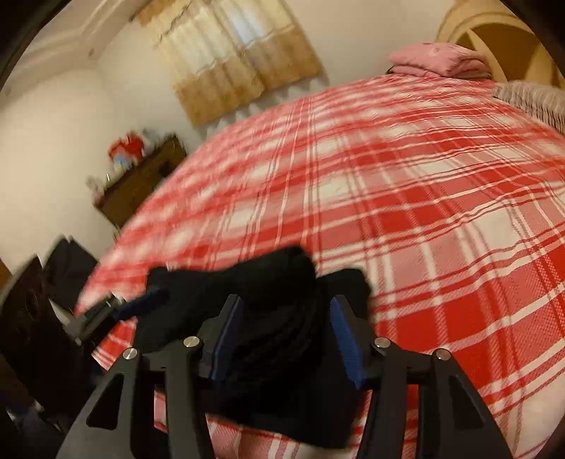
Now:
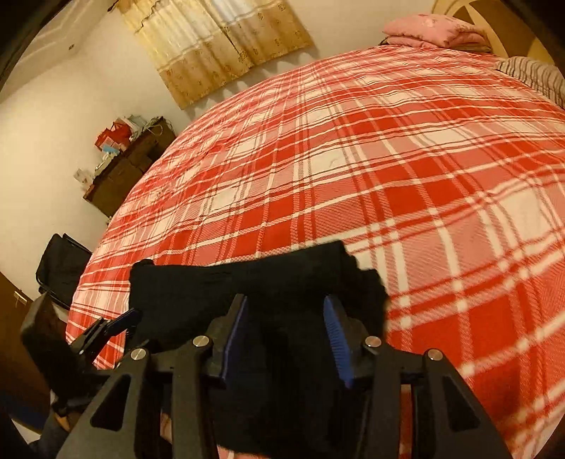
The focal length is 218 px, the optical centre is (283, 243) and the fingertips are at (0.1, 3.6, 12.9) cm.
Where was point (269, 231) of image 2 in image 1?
[282, 245]
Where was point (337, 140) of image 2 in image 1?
[342, 170]
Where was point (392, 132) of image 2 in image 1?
[390, 164]
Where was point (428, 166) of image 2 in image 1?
[417, 194]
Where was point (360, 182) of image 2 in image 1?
[360, 207]
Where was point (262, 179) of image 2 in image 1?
[276, 201]
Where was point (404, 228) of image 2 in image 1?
[393, 243]
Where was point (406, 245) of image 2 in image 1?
[394, 255]
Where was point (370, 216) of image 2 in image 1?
[366, 234]
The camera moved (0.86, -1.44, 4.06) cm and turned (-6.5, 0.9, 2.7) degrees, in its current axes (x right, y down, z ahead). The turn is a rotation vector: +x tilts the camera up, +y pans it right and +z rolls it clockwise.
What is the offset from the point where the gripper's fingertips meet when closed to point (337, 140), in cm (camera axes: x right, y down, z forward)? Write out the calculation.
In image 1: (342, 170)
Lens distortion: too large to triangulate
Estimated depth ≈ 25.8 cm
Right of the camera ≈ 7.2 cm
Down from the camera ≈ -13.6 cm
From the fingertips = (right, down, depth) − fingertips = (7.2, -13.6, 25.8) − (0.1, 3.6, 12.9) = (7.1, -17.2, 12.9) cm
Would closing now pinch that exact spot? no
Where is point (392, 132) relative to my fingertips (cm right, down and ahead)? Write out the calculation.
In image 1: (390, 164)
Lens distortion: too large to triangulate
Estimated depth ≈ 22.1 cm
Right of the camera ≈ 13.8 cm
Down from the camera ≈ -14.0 cm
From the fingertips = (right, down, depth) − fingertips = (13.8, -14.0, 22.1) − (0.1, 3.6, 12.9) = (13.7, -17.6, 9.2) cm
Would closing now pinch that exact spot? no
